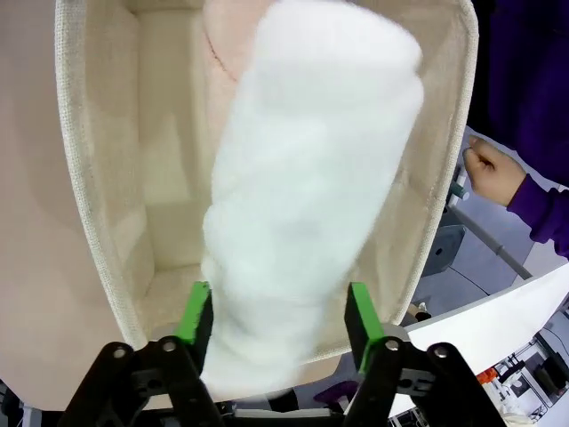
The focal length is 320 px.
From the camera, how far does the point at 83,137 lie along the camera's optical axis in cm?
12.2

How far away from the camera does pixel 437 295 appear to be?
6.932ft

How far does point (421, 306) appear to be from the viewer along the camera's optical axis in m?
2.112

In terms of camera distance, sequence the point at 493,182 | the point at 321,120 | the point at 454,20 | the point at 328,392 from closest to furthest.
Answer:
the point at 321,120 < the point at 454,20 < the point at 493,182 < the point at 328,392

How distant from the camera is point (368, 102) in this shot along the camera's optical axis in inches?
4.13

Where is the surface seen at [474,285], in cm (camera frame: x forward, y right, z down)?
(223.2, 150.7, 51.7)

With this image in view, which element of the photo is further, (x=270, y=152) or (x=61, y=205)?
(x=61, y=205)

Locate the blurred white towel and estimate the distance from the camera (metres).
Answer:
[303, 177], 0.113 metres

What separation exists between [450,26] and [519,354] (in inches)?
226.18

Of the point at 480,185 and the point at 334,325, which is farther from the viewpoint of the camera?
the point at 480,185

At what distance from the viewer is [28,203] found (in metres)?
0.229

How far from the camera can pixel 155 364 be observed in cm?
9.0

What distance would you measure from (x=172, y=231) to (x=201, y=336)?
0.647 feet

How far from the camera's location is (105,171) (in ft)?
0.518

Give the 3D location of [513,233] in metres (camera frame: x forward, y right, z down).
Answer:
(2.031, 1.743, 0.101)

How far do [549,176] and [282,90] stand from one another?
18.47 inches

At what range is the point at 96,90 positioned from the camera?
0.444ft

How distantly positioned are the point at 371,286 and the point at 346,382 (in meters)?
2.533
